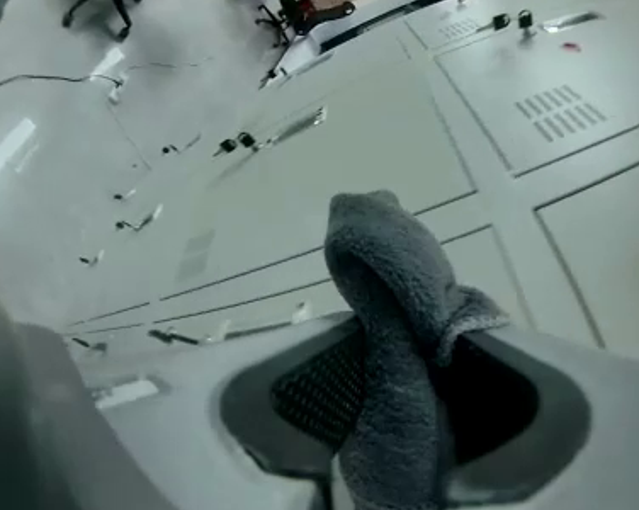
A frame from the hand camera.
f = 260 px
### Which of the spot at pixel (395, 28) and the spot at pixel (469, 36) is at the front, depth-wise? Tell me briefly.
The spot at pixel (469, 36), it seems.

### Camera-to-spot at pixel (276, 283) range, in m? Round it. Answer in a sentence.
I'd say 0.25 meters.

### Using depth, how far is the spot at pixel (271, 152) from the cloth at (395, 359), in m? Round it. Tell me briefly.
0.36 meters or so.

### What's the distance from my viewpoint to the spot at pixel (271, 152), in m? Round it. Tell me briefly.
Looks like 0.38 meters.

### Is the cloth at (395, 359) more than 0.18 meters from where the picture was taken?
No

